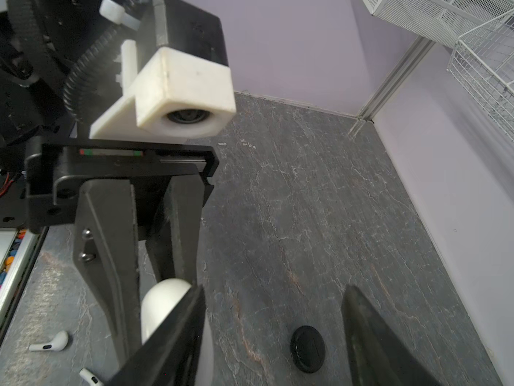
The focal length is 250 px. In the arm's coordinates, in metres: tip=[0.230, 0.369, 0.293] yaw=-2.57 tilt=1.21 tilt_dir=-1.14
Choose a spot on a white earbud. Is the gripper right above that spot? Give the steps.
White earbud: pixel (57, 343)
Where the gripper would land: (188, 360)
Offset right in the image: about -0.137 m
Offset up in the image: about 0.011 m
Image right, in the arm's axes = (cos(yaw), sin(yaw)) = (cos(-2.57), sin(-2.57)) = (-0.841, -0.541)
Image up, in the arm's axes = (-sin(yaw), cos(yaw)) = (0.541, -0.841)
Move = offset right * image right + offset up * image up = -0.137 * (-0.841, -0.541) + 0.011 * (0.541, -0.841) = (0.121, 0.065) m
Target = tip + move = (0.230, 0.369) + (0.121, 0.065) = (0.351, 0.434) m
Length of the move = sqrt(0.121^2 + 0.065^2) = 0.137 m
Lined up (within 0.02 m)? 0.137 >= 0.02, so no
